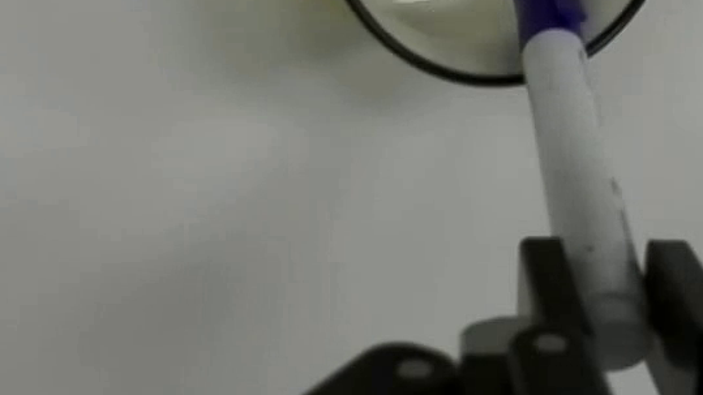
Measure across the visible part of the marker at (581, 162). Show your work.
Actual size ≈ 1.3 cm
Edge pixels: (540, 171), (606, 157)
Size in pixels = √((606 - 540)² + (171 - 157)²) = 67 px
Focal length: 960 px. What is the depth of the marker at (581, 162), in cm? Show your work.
Depth = focal length × actual size / size in pixels = 960 × 1.3 / 67 = 18.6 cm
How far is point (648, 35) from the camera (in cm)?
34.4
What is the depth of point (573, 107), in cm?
19.6
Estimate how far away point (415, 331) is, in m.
0.34
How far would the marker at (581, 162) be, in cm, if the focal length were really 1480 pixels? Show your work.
Depth = focal length × actual size / size in pixels = 1480 × 1.3 / 67 = 28.7 cm
